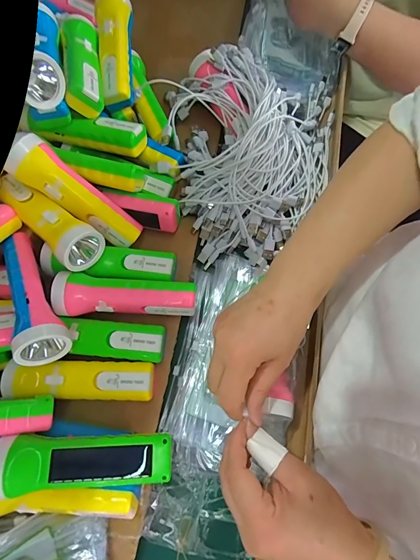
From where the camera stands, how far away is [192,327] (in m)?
0.412

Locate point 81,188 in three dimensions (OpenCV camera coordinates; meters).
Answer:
(-0.152, -0.108, 0.374)

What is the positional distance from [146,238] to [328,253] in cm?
24.2

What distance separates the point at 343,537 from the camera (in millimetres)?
237

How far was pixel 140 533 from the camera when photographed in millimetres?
342

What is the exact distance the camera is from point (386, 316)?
25.7 cm

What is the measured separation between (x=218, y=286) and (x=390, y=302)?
213 millimetres

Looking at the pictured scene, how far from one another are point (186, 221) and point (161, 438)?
26.9cm

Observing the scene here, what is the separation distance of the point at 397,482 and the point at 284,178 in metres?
0.361

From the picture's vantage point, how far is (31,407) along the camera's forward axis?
0.311m

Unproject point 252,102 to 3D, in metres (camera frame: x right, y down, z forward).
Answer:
(0.060, -0.251, 0.449)

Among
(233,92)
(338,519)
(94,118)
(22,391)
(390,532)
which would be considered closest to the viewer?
(338,519)

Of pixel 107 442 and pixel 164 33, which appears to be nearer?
pixel 107 442

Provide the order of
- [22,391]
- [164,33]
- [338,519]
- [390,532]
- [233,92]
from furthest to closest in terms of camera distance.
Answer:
[164,33], [233,92], [22,391], [390,532], [338,519]

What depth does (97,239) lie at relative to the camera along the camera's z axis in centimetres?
36.6

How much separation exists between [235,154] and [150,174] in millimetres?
116

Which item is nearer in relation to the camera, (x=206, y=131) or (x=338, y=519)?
(x=338, y=519)

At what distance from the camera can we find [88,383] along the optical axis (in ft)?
1.151

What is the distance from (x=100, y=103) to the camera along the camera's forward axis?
0.392m

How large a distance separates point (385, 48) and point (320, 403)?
18.68 inches

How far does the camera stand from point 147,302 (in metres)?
0.369

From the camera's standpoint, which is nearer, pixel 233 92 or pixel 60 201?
pixel 60 201

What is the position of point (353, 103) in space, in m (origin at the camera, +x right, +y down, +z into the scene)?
(0.294, -0.361, 0.645)
